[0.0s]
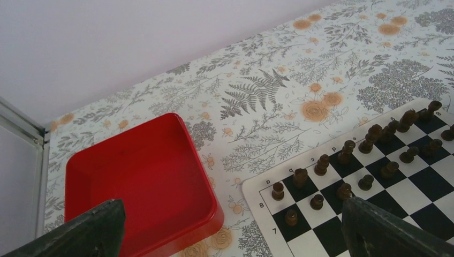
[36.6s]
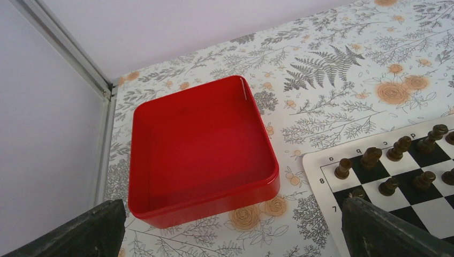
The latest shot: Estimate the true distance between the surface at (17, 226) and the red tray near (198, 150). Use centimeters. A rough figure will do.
24 cm
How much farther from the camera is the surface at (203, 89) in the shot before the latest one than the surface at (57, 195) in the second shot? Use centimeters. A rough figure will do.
13 cm
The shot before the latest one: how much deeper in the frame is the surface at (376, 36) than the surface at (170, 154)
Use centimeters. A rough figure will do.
9 cm
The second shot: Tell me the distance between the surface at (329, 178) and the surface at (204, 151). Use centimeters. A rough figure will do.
18 cm
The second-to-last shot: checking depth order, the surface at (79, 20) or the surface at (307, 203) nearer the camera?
the surface at (307, 203)
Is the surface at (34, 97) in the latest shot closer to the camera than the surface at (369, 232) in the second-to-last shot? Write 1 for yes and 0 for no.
0
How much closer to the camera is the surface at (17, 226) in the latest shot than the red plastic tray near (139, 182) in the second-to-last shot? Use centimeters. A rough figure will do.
9 cm
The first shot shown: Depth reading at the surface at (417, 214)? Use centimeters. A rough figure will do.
28 cm
